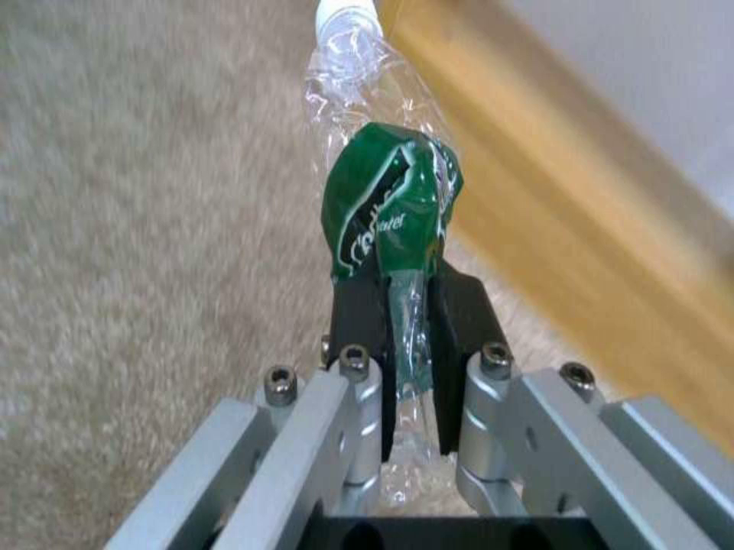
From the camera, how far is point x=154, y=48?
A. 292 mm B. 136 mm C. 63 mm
A

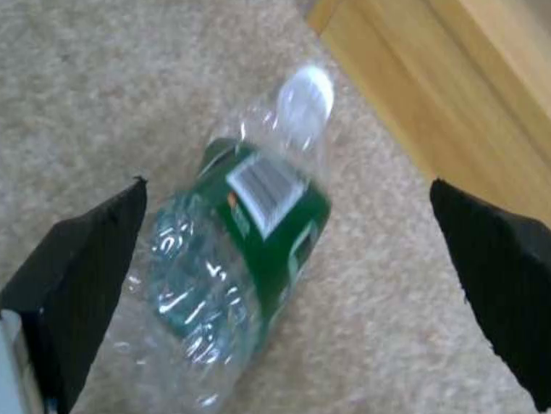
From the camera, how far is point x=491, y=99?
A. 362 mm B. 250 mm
B

